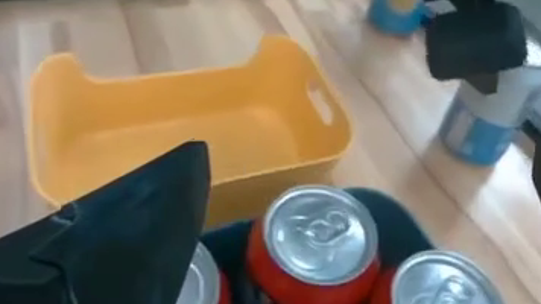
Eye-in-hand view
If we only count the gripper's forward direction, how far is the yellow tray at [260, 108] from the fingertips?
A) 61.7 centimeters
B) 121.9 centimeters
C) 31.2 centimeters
C
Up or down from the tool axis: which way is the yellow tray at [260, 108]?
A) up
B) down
B
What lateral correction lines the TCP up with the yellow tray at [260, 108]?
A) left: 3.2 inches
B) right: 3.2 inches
A
